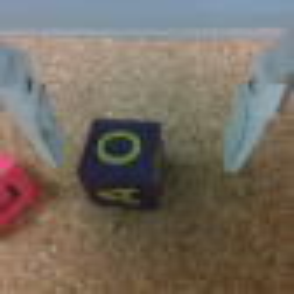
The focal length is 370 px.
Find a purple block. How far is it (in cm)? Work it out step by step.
Location: (120, 166)
Opposite edges: (120, 120), (120, 204)
Apparent size = 204 - 120 = 84 px
Real size ~ 4.2 cm
Depth = focal length * real size / apparent size = 370 * 4.2 / 84 = 18.5 cm
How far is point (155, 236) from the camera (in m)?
0.184
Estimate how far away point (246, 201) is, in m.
0.190
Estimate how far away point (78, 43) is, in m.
0.271
